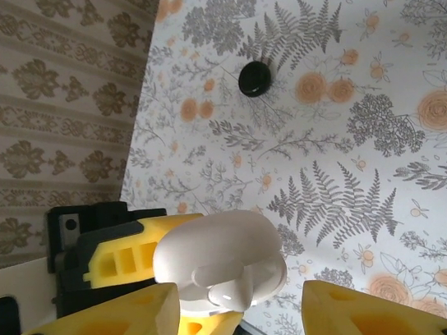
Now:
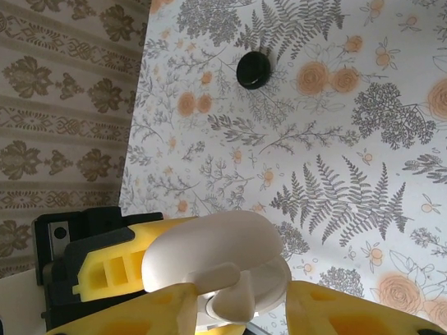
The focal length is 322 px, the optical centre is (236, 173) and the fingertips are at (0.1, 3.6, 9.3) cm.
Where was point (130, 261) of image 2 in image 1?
[139, 252]
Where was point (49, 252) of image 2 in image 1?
[60, 242]
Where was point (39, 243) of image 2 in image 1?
[50, 233]
